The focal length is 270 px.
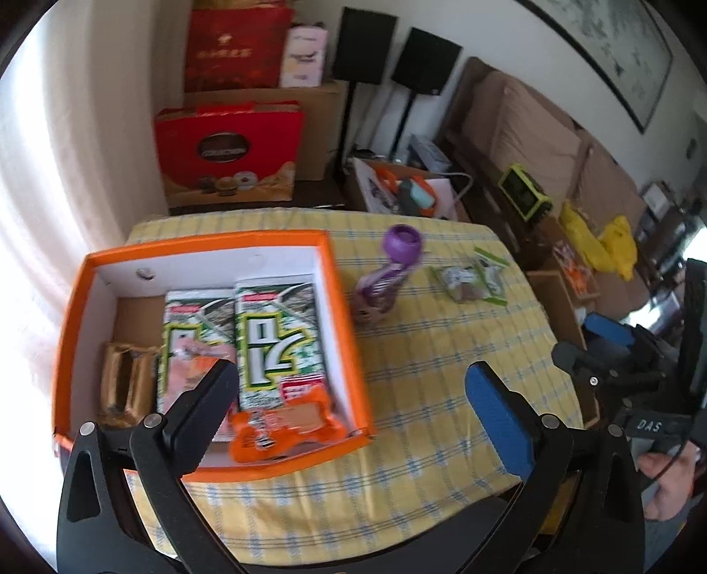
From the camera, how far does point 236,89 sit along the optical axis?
17.63 inches

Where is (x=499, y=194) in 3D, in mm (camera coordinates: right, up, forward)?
(398, 244, 629)

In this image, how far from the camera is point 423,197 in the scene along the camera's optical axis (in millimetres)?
726

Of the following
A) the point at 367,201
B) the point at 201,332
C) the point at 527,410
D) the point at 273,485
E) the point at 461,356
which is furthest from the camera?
the point at 367,201

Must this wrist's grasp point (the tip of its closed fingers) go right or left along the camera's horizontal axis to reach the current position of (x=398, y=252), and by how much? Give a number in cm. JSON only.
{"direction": "right", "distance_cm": 3.5}

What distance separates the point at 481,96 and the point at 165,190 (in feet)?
3.580

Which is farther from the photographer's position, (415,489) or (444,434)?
(444,434)

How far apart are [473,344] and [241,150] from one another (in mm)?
555

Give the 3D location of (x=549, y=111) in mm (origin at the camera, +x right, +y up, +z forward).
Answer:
(805, 701, 711)

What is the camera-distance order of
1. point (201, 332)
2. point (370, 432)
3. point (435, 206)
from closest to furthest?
point (370, 432) < point (201, 332) < point (435, 206)

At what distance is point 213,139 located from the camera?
1.476 ft

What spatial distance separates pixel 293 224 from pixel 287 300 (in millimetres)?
130

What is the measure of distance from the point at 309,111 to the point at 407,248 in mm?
529

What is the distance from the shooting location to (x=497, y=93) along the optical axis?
0.706m

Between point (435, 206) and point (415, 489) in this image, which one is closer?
point (415, 489)

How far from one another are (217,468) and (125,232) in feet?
1.158

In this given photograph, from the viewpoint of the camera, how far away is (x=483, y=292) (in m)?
0.314

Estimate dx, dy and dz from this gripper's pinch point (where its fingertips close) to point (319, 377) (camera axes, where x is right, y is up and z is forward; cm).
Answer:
(-2.6, -4.3, 8.7)

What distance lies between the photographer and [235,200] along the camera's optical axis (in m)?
0.595

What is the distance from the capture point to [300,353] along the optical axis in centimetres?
22.6

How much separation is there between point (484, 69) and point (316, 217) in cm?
101.8

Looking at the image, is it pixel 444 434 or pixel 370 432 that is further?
pixel 444 434

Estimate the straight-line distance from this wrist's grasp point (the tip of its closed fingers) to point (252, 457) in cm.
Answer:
9.7

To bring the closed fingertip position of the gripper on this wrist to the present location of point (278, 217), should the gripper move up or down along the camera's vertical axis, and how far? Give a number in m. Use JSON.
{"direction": "up", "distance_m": 0.123}

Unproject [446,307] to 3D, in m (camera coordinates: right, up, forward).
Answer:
(0.118, -0.028, 0.321)

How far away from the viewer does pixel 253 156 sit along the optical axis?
1.698 ft

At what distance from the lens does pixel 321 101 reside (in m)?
0.527
